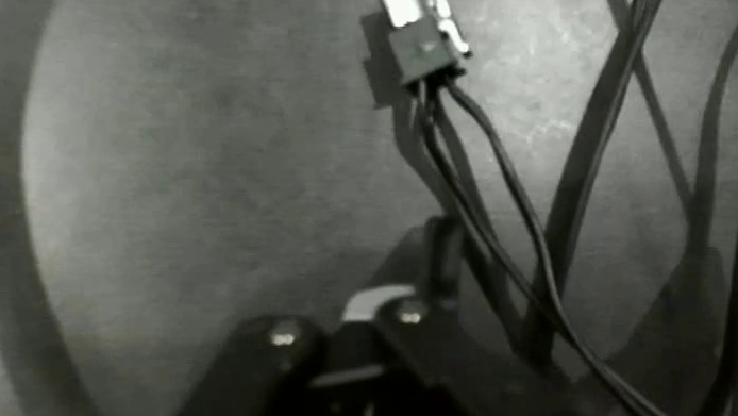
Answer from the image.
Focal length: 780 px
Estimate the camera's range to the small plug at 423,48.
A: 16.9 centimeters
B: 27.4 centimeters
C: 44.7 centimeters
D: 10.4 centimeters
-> A
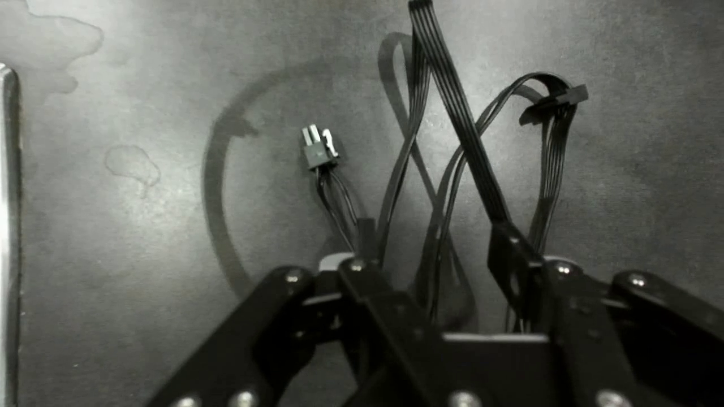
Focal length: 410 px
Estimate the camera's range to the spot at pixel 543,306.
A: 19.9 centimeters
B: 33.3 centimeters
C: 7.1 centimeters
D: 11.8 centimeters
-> D
